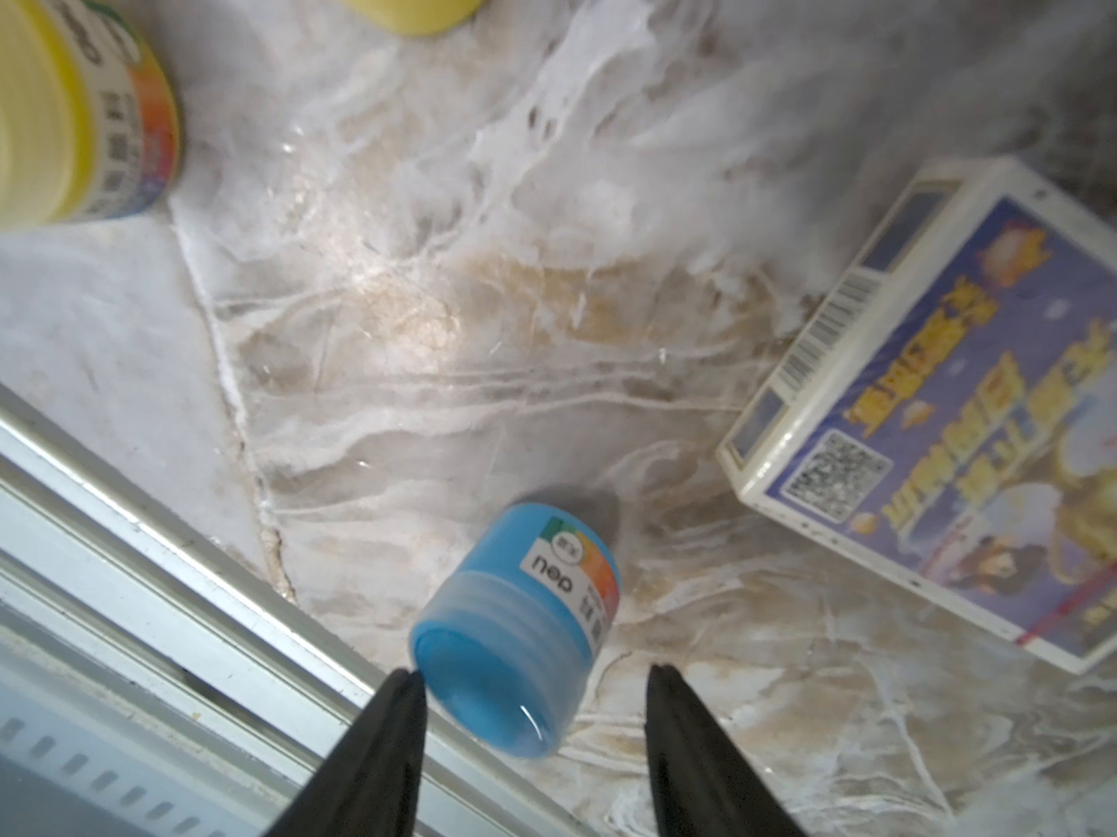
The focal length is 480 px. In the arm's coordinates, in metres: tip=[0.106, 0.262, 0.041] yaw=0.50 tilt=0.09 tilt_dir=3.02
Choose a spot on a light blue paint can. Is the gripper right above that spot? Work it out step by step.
Light blue paint can: pixel (515, 624)
Spot straight below the gripper: (540, 691)
Error right in the picture ≈ -0.005 m
Error up in the picture ≈ 0.015 m
Picture right, in the arm's axes = (cos(yaw), sin(yaw)) = (cos(0.50), sin(0.50)) = (0.878, 0.479)
Picture up, in the arm's axes = (-sin(yaw), cos(yaw)) = (-0.479, 0.878)
Move = error right × picture right + error up × picture up = -0.005 × (0.878, 0.479) + 0.015 × (-0.479, 0.878) = (-0.012, 0.011) m
New position = tip + move = (0.106, 0.262) + (-0.012, 0.011) = (0.094, 0.273) m
Length of the move = √((-0.012)² + 0.011²) = 0.016 m
Lined up (within 0.02 m)? 0.016 < 0.02, so yes
